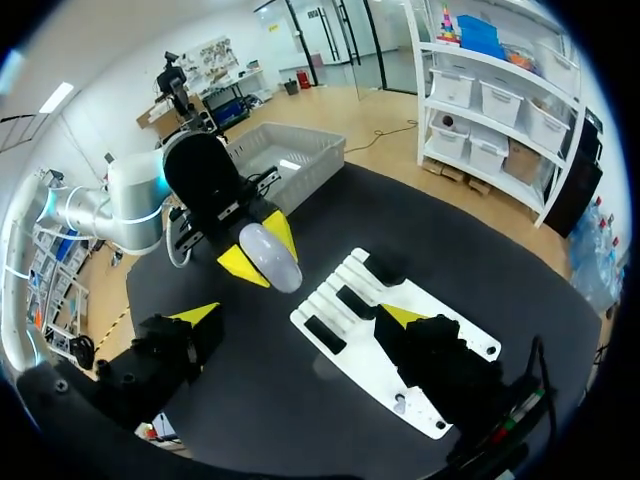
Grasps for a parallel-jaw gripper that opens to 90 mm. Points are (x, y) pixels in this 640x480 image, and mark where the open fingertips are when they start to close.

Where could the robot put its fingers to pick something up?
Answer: [[316, 347], [338, 325]]

